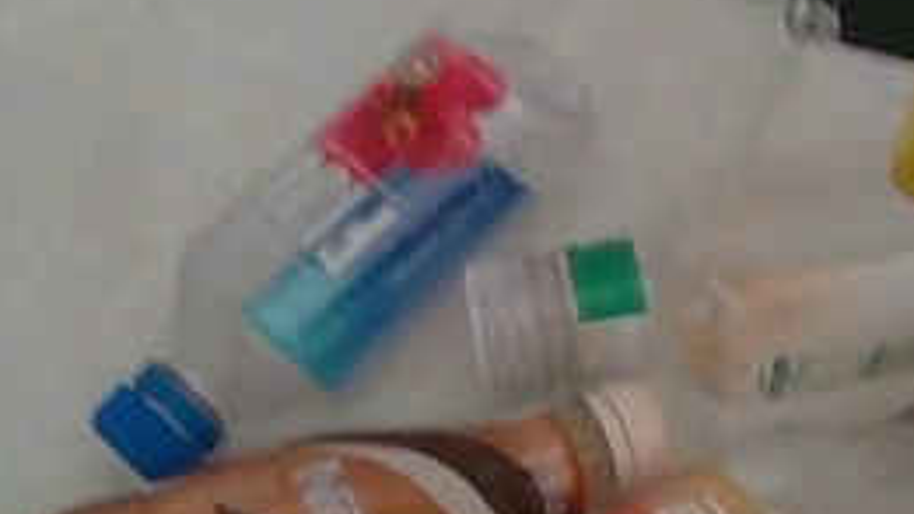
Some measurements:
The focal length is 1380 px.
<question>Let me know the length of the blue-capped bottle.</question>
<answer>Approx. 161mm.</answer>
<question>Find the true width of the blue-capped bottle.</question>
<answer>Approx. 56mm.</answer>
<question>Range to the blue-capped bottle?</question>
<answer>Approx. 364mm.</answer>
